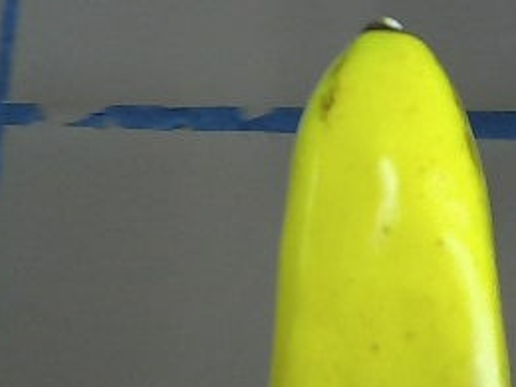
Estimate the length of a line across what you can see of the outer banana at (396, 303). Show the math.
Physical span ≈ 3.2 cm
Opposite edges: (278, 303), (497, 303)
Apparent span = 497 − 278 = 219 px
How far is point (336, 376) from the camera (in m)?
0.127
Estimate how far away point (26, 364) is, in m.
0.385
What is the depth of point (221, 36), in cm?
37.1
